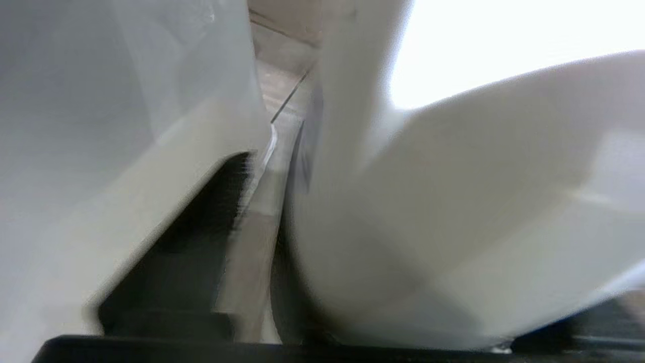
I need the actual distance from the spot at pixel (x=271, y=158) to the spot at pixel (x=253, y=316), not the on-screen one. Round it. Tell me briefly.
My estimate is 6 inches.
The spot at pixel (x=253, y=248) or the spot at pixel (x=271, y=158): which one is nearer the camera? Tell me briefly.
The closer one is the spot at pixel (x=253, y=248).
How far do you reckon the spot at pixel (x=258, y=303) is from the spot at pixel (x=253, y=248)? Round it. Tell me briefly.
Just about 2 inches.
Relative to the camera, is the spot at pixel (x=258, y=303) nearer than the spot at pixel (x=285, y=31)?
Yes.
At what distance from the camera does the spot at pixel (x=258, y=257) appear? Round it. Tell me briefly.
10 inches.
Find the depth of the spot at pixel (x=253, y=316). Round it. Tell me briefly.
That's 9 inches.
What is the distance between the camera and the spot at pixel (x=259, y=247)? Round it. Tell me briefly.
Somewhere near 11 inches.
